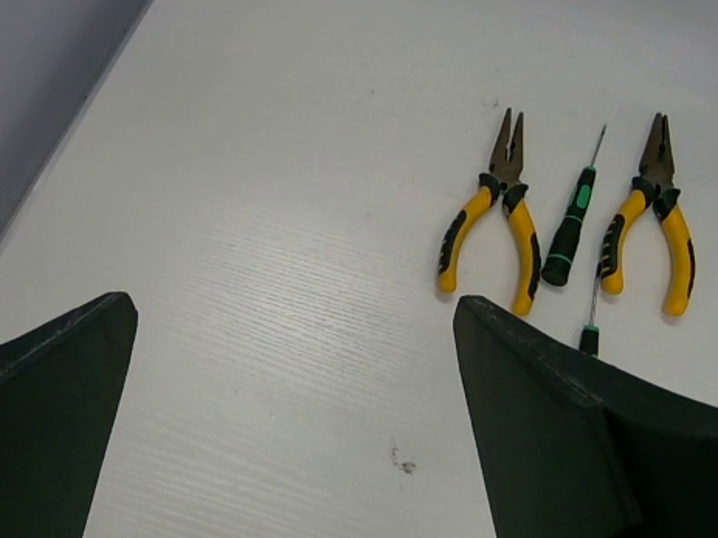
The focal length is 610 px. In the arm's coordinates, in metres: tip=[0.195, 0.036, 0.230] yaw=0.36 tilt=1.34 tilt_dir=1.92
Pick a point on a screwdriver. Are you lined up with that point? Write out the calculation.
Screwdriver: at (569, 230)
Where the gripper would land, going straight down: (287, 438)
Error right in the picture: about 0.187 m
Error up in the picture: about 0.135 m
Picture right, in the arm's axes = (cos(yaw), sin(yaw)) = (cos(0.36), sin(0.36)) = (0.936, 0.352)
Picture up, in the arm's axes = (-sin(yaw), cos(yaw)) = (-0.352, 0.936)
Move = error right * picture right + error up * picture up = 0.187 * (0.936, 0.352) + 0.135 * (-0.352, 0.936) = (0.128, 0.192) m
Target = tip + move = (0.195, 0.036) + (0.128, 0.192) = (0.323, 0.228) m
Length of the move = sqrt(0.128^2 + 0.192^2) = 0.231 m
Lined up (within 0.02 m)? 0.231 >= 0.02, so no
